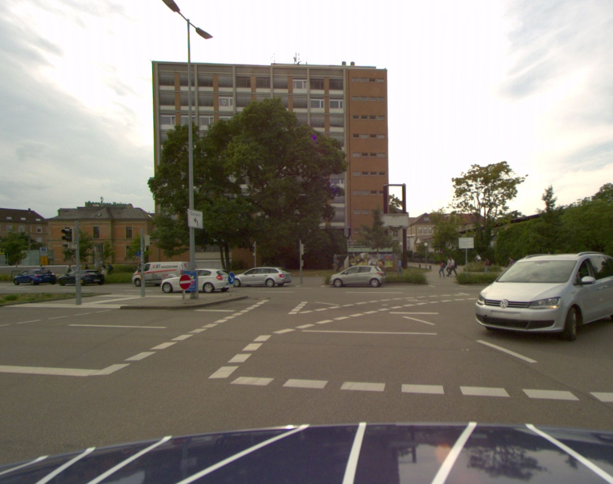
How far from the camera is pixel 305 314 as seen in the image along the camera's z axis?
35.7ft

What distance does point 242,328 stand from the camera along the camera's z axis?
896cm

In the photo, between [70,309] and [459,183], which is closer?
[70,309]

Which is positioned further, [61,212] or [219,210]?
[61,212]

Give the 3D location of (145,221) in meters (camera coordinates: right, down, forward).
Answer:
(-33.42, -4.14, 78.08)

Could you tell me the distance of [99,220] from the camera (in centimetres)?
7826

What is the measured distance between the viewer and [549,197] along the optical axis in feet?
65.6

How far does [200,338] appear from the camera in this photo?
25.8 feet

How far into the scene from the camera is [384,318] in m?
9.46

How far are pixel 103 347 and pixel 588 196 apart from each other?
118 feet

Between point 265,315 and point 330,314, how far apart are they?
2160 mm

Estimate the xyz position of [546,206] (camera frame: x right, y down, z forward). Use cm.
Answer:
(1680, -253, 2024)

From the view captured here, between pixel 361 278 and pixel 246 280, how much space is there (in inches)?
336

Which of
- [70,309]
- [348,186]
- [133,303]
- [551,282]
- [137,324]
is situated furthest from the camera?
[348,186]

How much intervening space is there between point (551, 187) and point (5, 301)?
31.8 metres

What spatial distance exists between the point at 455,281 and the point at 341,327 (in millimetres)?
18467

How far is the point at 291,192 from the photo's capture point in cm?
3454

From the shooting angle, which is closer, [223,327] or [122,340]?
[122,340]

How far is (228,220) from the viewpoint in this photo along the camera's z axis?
32421mm

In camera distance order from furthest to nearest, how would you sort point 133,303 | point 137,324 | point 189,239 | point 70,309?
point 189,239 > point 133,303 > point 70,309 > point 137,324

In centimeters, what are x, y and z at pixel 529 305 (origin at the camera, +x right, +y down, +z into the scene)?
(428, 120, 551)

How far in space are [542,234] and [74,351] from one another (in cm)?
2440

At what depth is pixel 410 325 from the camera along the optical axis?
8152 millimetres
